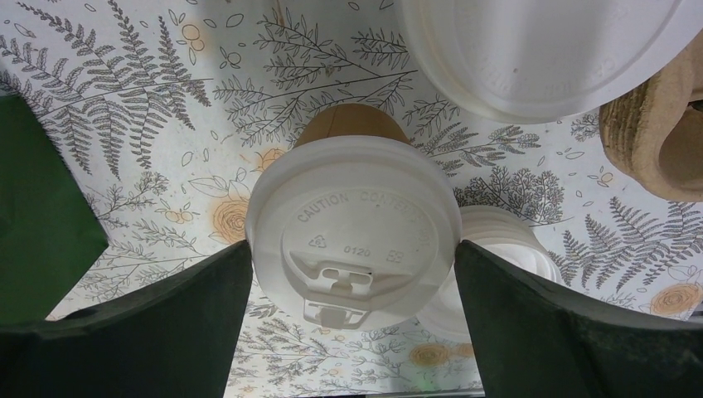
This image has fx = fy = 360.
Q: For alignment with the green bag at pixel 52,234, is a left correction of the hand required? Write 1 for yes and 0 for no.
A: 1
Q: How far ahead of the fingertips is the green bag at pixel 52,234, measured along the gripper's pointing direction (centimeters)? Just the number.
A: 3.9
